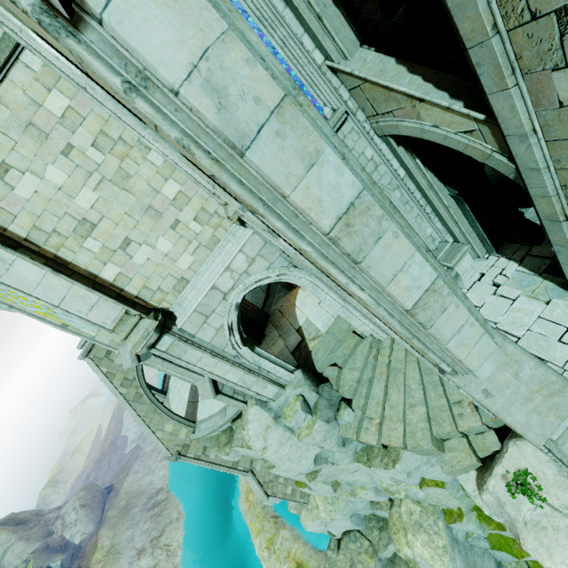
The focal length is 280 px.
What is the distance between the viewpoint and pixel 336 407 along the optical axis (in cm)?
978

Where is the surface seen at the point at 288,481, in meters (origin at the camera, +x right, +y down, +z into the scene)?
(0.31, 12.60, 18.12)

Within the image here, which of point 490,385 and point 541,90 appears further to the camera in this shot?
point 541,90

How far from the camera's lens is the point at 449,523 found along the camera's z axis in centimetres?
1127

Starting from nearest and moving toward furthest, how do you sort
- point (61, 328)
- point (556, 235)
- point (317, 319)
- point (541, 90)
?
point (541, 90), point (556, 235), point (61, 328), point (317, 319)

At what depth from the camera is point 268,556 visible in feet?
79.0

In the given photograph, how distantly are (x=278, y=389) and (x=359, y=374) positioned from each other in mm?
2960

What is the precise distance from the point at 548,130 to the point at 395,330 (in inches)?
167

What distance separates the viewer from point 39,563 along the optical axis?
3319 centimetres

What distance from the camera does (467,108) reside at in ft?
18.1

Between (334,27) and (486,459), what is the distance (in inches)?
465

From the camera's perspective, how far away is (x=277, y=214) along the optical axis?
86.7 inches

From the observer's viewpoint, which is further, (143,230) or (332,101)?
(332,101)

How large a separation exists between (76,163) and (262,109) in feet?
20.4

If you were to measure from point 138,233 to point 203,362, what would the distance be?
150 inches

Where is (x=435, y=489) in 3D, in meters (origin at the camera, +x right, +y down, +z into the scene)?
(5.87, 7.97, 11.02)

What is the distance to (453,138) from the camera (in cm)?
631

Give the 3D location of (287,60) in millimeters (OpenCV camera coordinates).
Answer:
(98, -5486, 6980)

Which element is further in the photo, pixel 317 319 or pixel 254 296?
pixel 254 296

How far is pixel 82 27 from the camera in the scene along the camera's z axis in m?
1.47

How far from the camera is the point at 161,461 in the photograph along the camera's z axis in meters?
45.0

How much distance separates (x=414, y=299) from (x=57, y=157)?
728 centimetres

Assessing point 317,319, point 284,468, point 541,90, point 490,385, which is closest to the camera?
point 490,385
